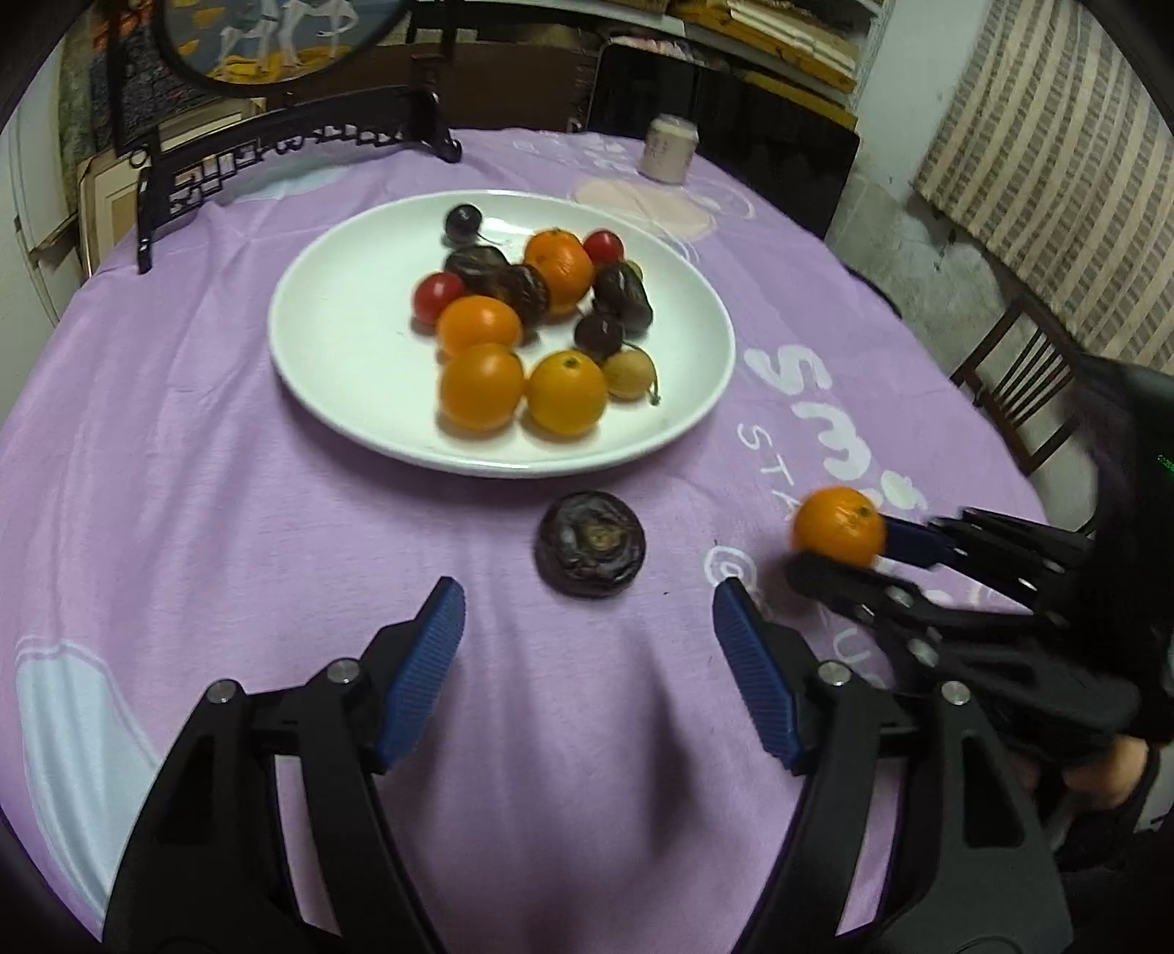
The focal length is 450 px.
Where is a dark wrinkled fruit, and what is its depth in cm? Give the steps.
Location: (591, 543)
Endpoints: (534, 544), (646, 544)
Apparent size = 646 − 534 = 112 px
Actual size ≈ 4.1 cm
Distance from the camera = focal length × actual size ÷ apparent size = 450 × 4.1 ÷ 112 = 16.5 cm
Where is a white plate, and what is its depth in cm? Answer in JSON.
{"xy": [330, 366], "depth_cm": 18.9}
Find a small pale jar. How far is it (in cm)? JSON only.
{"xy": [668, 150], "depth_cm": 45.9}
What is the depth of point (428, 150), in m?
0.446
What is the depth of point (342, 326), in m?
0.211
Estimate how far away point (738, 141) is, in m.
1.057
